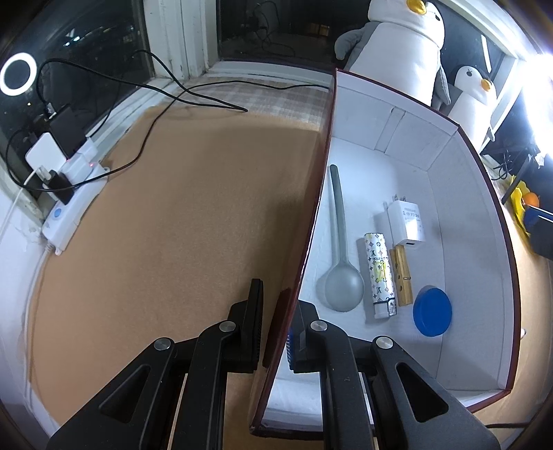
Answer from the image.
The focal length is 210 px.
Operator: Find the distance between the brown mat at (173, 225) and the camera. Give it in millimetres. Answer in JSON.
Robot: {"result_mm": 194}
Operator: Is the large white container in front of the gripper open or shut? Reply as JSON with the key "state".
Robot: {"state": "open"}
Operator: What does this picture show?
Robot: A dark two-fingered gripper is over the edge of an open white box holding a grey spoon and a few small items, on a brown surface with penguin figures behind it.
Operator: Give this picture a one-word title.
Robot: Box
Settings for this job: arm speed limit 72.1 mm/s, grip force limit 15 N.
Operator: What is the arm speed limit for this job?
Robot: 72.1 mm/s
